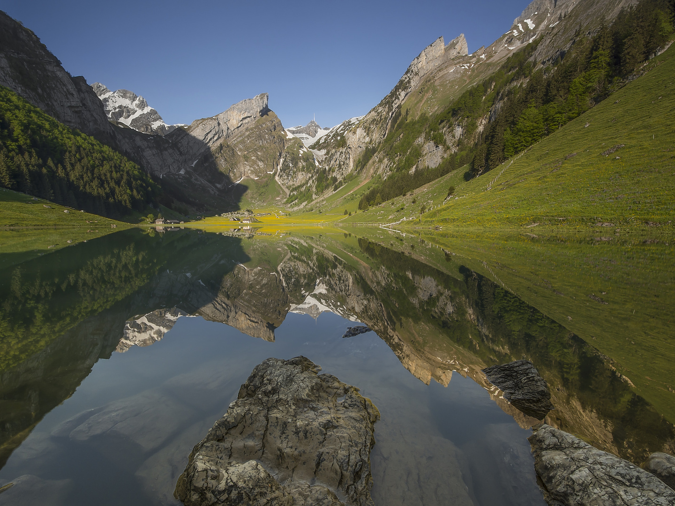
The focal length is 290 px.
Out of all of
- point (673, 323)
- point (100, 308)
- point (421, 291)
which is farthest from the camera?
point (421, 291)

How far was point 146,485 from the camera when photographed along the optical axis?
5218 mm

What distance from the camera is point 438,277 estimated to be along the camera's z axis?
22038 mm

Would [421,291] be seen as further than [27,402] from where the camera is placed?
Yes

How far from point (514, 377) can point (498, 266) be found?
17.1 metres

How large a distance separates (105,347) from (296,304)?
10.1 m

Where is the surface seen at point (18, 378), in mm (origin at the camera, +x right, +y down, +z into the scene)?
(-9234, 3627, 8115)

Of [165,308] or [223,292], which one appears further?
[223,292]

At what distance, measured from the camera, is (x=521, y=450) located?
6.62 m

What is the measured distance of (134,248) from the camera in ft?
131

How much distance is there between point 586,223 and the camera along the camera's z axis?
140 ft

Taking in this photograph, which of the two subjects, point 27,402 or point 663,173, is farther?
point 663,173

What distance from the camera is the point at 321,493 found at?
4909 millimetres

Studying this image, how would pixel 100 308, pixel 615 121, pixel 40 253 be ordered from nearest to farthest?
1. pixel 100 308
2. pixel 40 253
3. pixel 615 121

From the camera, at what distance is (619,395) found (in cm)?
786

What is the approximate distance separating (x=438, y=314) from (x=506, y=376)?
5.70m

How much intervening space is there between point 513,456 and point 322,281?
698 inches

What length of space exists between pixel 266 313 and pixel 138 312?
6.38m

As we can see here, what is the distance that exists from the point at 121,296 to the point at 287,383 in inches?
580

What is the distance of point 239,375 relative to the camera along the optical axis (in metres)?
9.57

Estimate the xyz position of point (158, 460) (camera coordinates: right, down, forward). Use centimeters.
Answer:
(-369, 427, 589)

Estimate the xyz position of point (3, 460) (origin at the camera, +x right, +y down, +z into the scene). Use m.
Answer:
(-6.47, 4.01, 5.41)

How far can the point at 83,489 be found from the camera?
493cm
